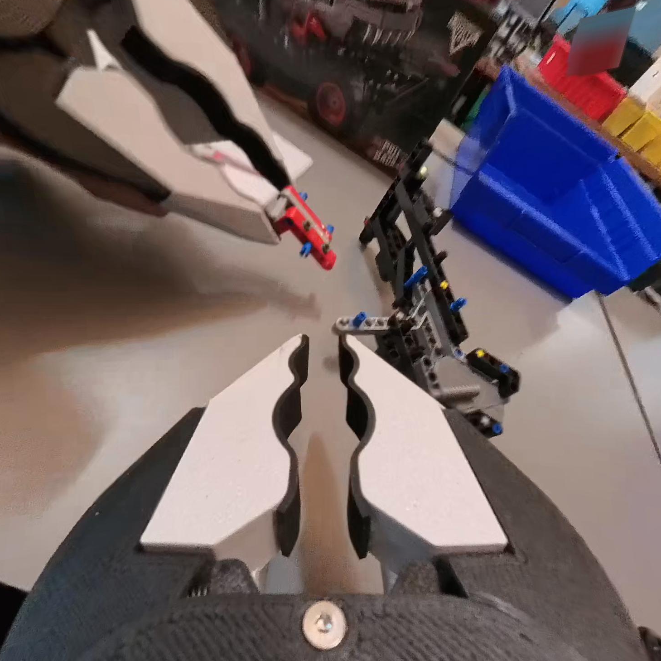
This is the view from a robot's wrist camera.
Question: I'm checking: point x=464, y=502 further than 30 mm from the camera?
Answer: yes

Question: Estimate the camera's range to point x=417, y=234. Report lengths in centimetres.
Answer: 23.5

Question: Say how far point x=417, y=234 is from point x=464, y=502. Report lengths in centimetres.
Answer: 19.3

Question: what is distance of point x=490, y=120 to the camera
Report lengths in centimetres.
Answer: 43.7

